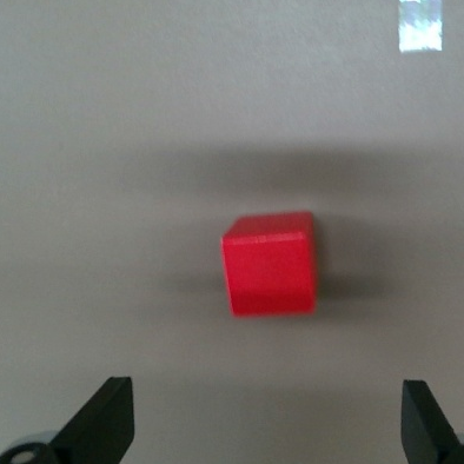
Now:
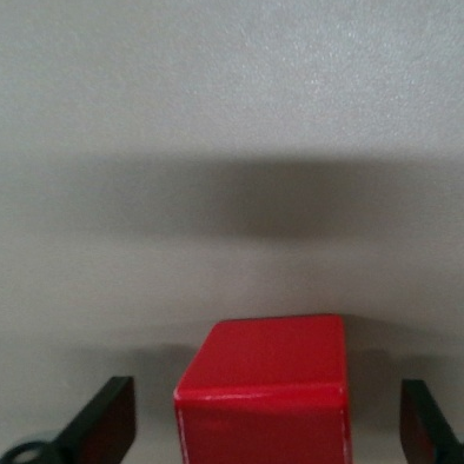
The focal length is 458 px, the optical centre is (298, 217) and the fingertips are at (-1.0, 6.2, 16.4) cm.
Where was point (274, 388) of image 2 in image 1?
[273, 236]
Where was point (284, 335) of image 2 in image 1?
[278, 219]
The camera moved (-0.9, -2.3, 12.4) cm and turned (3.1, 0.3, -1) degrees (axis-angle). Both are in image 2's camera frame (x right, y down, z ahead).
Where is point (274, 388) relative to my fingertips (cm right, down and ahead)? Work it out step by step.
Match in image 1: (273, 236)
Lens distortion: small
With the camera's turn undone = (273, 236) rotated by (-3.1, -0.3, 1) degrees = (270, 260)
Disparity in y = 260 - 388 = -128 px
Pixels from centre = 260 - 217 = 43 px
Depth = (focal length * move down - pixels from centre * move ahead) / disparity = (458 * (-2.3) - 43 * 12.4) / (-128) = (-1053.4 - 533.2) / (-128) = -1586.6 / (-128) = 12.4 cm
Right of the camera = (x - centre x) * depth / focal length = (274 - 298) * 12.4 / 458 = -0.6 cm
Down from the camera = (y - centre y) * depth / focal length = (388 - 217) * 12.4 / 458 = 4.6 cm
From the fingertips = (right, down, depth) - fingertips = (-0.6, 4.6, 12.4) - (-1.0, 6.2, 16.4) = (0.4, -1.6, -4.0) cm
Between the fingers? no
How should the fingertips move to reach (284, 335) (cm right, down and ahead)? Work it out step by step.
Match in image 1: (278, 219)
Lens distortion: small
With the camera's turn undone = (278, 219) rotated by (-3.1, -0.3, 1) degrees = (275, 243)
Disparity in y = 243 - 335 = -92 px
Pixels from centre = 243 - 217 = 26 px
Depth = (focal length * move down - pixels from centre * move ahead) / disparity = (458 * (-2.3) - 26 * 12.4) / (-92) = (-1053.4 - 322.4) / (-92) = -1375.8 / (-92) = 15.0 cm
Right of the camera = (x - centre x) * depth / focal length = (284 - 298) * 15.0 / 458 = -0.5 cm
Down from the camera = (y - centre y) * depth / focal length = (335 - 217) * 15.0 / 458 = 3.9 cm
From the fingertips = (right, down, depth) - fingertips = (-0.5, 3.9, 15.0) - (-1.0, 6.2, 16.4) = (0.5, -2.3, -1.4) cm
Between the fingers? no
